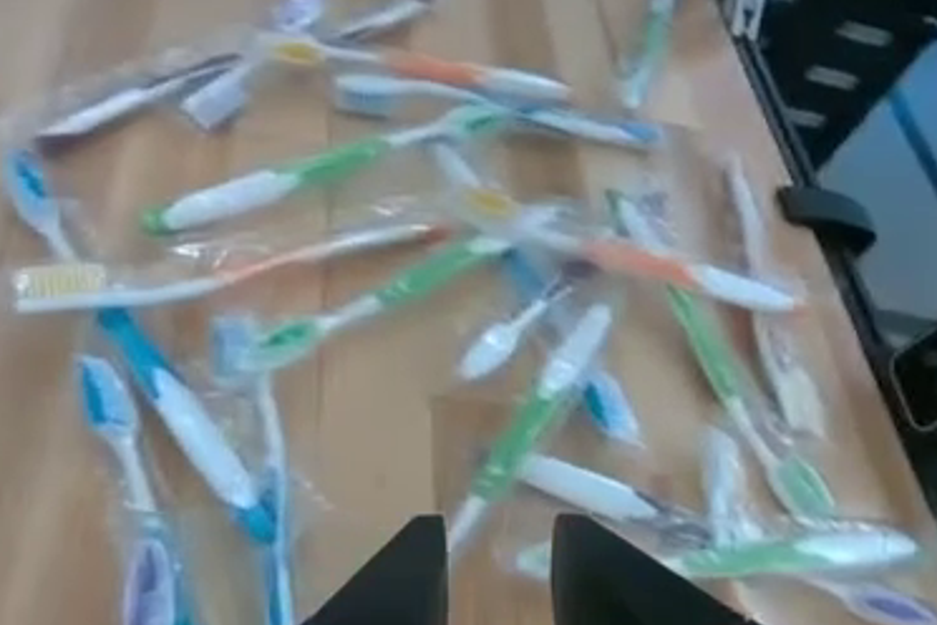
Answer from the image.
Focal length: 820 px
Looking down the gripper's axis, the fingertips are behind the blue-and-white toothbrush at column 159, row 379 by 17.0 cm.
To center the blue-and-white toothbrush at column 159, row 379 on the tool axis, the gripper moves 10.6 cm left and 3.1 cm down.
